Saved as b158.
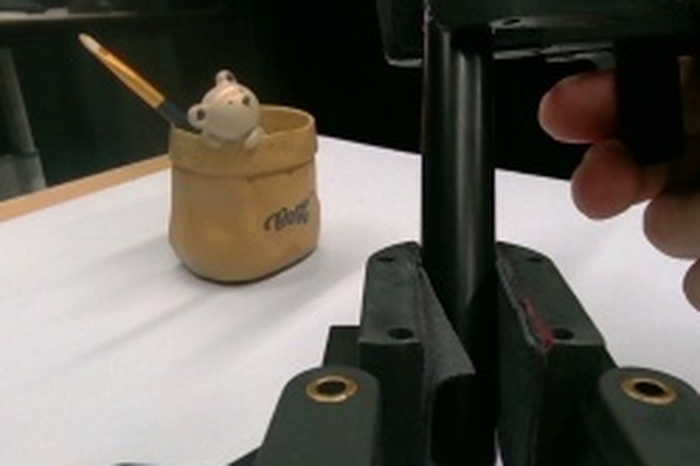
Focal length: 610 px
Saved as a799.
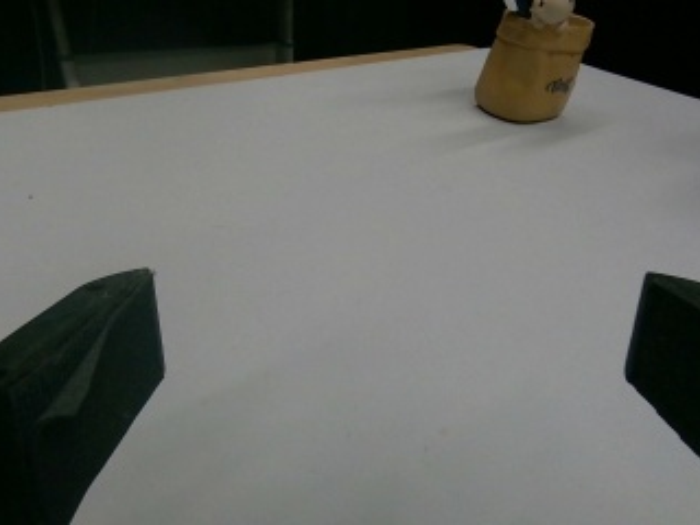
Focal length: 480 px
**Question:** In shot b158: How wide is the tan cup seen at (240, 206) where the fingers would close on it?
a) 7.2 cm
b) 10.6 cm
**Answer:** a) 7.2 cm

